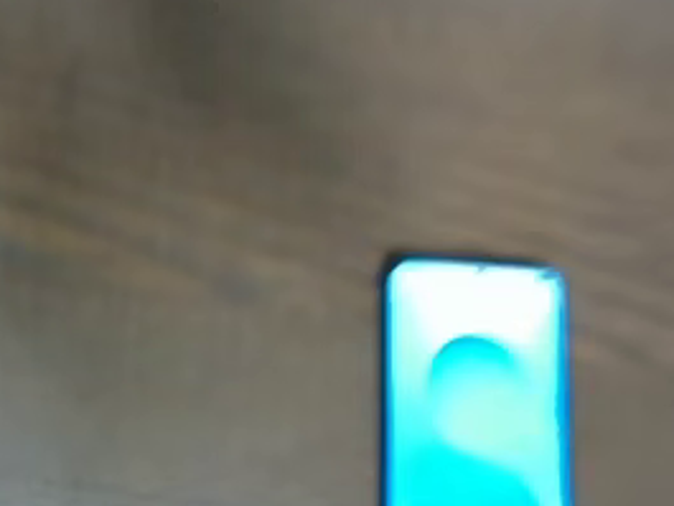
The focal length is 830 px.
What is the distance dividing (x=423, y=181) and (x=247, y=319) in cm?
9.3

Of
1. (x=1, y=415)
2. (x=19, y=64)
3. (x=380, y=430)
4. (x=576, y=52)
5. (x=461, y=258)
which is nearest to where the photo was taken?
(x=1, y=415)

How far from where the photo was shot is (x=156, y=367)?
0.291m

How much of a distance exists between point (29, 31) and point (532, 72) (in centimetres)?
21.1

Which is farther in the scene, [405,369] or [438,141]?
[438,141]

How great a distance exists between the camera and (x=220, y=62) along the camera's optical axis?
322 mm

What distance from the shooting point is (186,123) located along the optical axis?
0.312 metres

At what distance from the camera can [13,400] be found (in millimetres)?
270

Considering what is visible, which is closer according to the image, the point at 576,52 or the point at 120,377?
the point at 120,377

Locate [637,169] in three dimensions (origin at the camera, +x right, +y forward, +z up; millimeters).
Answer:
(127, 384, 36)

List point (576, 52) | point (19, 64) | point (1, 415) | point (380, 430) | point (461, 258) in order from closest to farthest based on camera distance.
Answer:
point (1, 415)
point (19, 64)
point (380, 430)
point (461, 258)
point (576, 52)

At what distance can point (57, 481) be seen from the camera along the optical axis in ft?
0.888

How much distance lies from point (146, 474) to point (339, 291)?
100 mm

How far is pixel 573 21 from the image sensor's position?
1.271 feet

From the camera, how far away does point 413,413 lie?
31.4 centimetres

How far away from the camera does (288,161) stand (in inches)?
12.78

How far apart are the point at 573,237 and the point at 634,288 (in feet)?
0.113

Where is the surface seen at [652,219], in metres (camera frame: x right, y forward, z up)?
(0.133, 0.382, 0.014)

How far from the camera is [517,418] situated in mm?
330

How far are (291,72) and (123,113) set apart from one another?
0.070m

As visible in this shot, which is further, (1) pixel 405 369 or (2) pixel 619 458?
(2) pixel 619 458

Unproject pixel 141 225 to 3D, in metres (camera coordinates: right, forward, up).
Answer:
(-0.072, 0.298, 0.010)

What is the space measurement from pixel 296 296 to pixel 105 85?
10.7 cm
